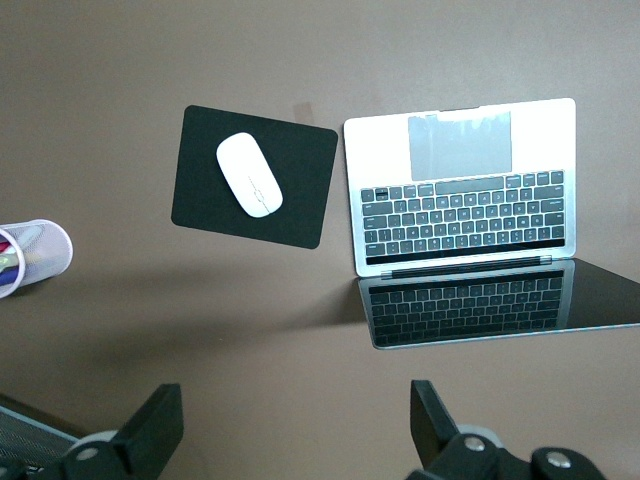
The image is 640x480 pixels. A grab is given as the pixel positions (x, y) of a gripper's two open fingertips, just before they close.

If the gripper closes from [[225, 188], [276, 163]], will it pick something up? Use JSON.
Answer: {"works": true}

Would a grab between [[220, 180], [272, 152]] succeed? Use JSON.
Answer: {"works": true}

